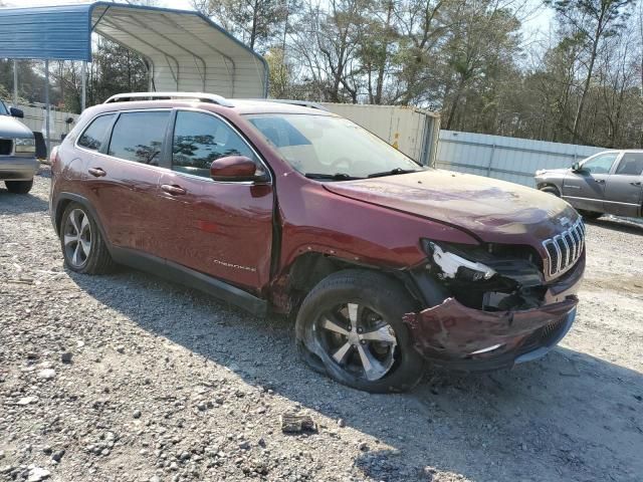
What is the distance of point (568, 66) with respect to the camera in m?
27.9

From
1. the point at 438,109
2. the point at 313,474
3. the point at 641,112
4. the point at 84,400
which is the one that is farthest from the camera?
the point at 438,109

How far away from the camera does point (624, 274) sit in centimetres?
702

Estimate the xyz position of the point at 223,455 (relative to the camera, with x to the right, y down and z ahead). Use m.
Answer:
(-0.48, 1.05, 2.65)

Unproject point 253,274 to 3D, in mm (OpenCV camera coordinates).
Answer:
(-458, 227, 3662)

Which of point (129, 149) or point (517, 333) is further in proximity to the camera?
point (129, 149)

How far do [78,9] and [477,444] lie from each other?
44.0 feet

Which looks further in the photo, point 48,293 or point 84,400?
point 48,293

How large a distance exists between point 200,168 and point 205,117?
16.4 inches

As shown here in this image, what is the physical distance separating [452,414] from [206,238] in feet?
6.69

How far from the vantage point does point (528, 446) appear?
291 centimetres

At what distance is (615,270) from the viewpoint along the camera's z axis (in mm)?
7230

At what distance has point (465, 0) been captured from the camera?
28.5 meters

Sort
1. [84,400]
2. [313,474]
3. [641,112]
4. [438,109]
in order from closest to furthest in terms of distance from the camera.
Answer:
[313,474] < [84,400] < [641,112] < [438,109]

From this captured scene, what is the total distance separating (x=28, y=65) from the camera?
38.0 metres

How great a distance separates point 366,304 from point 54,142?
1669cm

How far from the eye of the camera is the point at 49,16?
1336 cm

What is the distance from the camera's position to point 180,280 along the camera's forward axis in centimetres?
423

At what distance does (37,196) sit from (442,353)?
28.5 ft

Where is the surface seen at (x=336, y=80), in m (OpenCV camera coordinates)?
(0.86, -9.51, 32.16)

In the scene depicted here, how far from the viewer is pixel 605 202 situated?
451 inches

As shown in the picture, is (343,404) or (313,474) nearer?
(313,474)

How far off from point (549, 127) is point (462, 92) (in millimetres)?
5100
